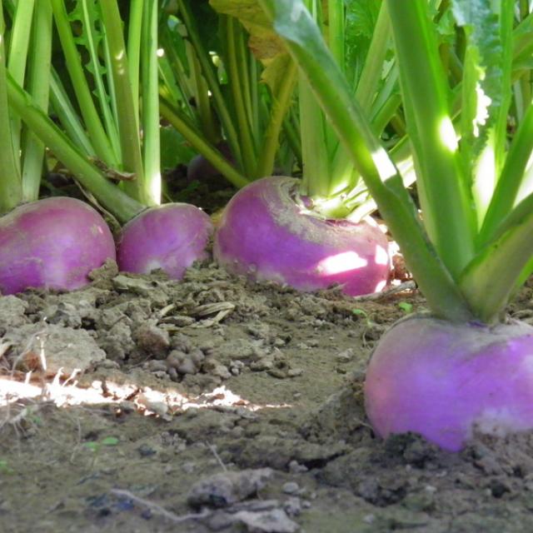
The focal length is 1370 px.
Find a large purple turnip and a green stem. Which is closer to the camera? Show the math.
Large purple turnip: pixel (298, 241), depth ~ 78.9 cm
Green stem: pixel (240, 95), depth ~ 98.1 cm
Compare the depths: 78.9 < 98.1
Closer to the camera: large purple turnip
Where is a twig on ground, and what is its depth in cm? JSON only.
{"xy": [161, 509], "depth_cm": 50.4}
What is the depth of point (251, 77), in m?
1.015
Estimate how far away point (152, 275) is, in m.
0.802
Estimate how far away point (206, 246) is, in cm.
82.7
